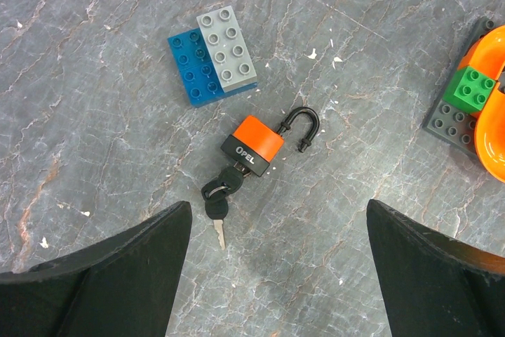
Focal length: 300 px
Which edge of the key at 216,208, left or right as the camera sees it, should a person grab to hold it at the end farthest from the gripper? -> left
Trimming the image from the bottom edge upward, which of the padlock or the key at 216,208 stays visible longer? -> the padlock
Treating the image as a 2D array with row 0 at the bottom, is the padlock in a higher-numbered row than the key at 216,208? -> yes
